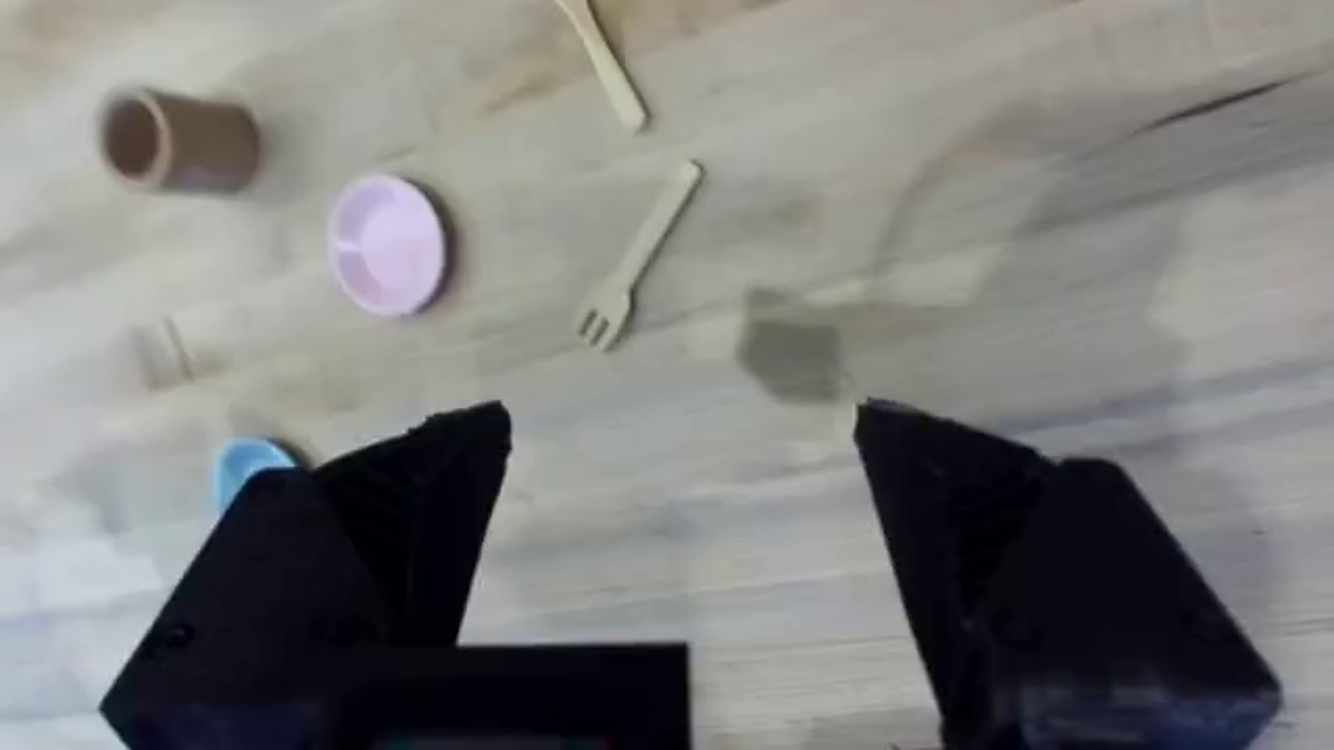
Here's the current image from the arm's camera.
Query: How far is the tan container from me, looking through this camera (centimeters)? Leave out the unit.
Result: 42.6
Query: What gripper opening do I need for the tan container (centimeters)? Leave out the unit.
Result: 5.4
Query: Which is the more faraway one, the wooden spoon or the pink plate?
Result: pink plate
